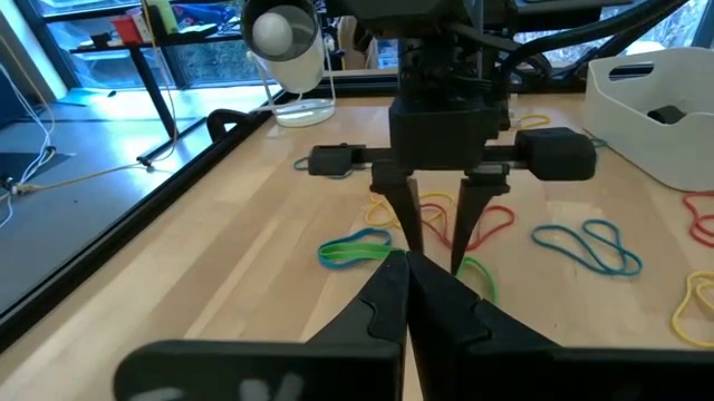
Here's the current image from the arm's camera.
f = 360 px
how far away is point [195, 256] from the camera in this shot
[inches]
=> Approximately 14.1 inches
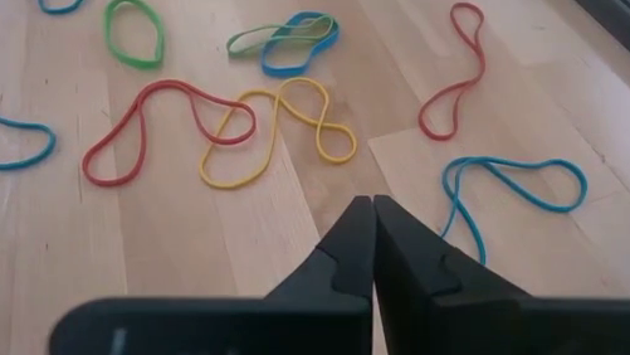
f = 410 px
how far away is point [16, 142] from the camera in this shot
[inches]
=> Approximately 9.0 inches
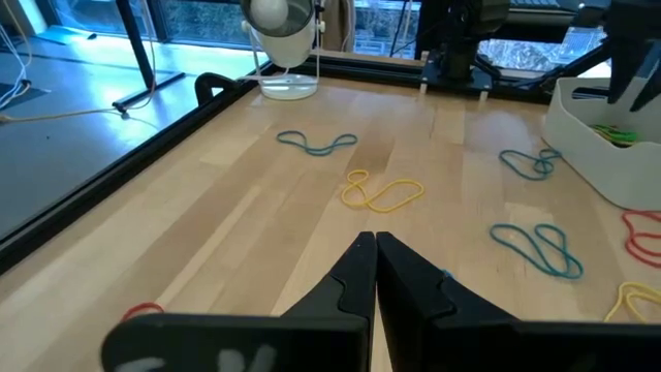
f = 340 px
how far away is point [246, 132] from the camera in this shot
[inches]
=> Approximately 19.6 inches
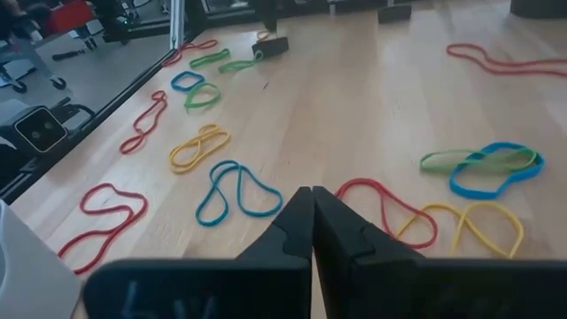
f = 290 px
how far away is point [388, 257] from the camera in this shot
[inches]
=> Approximately 2.4 inches
